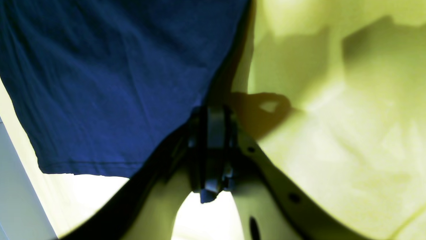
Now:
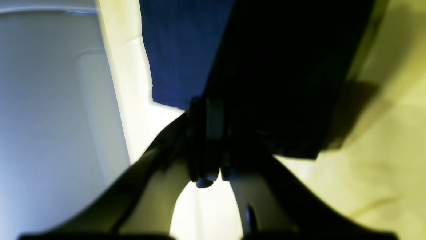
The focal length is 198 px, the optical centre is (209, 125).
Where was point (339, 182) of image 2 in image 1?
[356, 206]
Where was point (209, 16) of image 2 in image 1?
[124, 37]
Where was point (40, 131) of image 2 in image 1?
out of view
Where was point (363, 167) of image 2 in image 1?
[382, 179]
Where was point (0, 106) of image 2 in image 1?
out of view
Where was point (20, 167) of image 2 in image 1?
out of view
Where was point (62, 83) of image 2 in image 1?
out of view
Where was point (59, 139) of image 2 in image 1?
out of view
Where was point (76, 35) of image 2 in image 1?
out of view
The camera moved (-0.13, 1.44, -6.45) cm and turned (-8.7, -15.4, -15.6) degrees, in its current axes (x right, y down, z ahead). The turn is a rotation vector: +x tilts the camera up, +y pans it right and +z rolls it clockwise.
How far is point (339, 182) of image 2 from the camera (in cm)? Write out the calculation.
Same point in image 1: (356, 206)
Lens distortion: small
With the camera's turn undone = (356, 206) rotated by (8.7, 15.4, 15.6) degrees = (412, 239)
Shift in x = 412 - 339 = 73 px
Pixels from centre = 412 - 209 = 203 px
Depth = (focal length * move right - pixels from centre * move ahead) / shift = (198 * (-0.13) - 203 * (-6.45)) / 73 = (-25.74 - (-1309.35)) / 73 = 1283.61 / 73 = 17.6 cm
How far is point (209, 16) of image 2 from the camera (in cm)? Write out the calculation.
Same point in image 1: (124, 37)
Lens distortion: small
With the camera's turn undone = (124, 37) rotated by (8.7, 15.4, 15.6) degrees = (207, -8)
Shift in y = -8 - 16 = -24 px
Pixels from centre = -8 - 125 = -133 px
Depth = (focal length * move down - pixels from centre * move ahead) / shift = (198 * 1.44 - (-133) * (-6.45)) / (-24) = (285.12 - 857.85) / (-24) = -572.73 / (-24) = 23.9 cm
